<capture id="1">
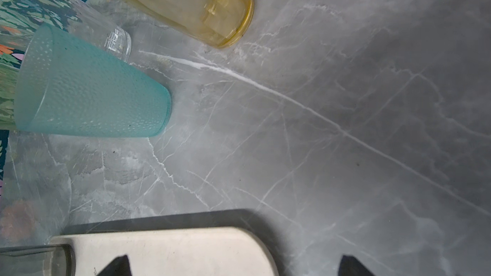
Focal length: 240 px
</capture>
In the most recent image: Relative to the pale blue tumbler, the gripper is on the right.
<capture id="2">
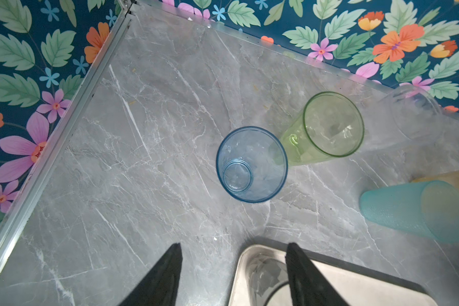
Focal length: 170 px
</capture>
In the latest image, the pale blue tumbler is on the right.
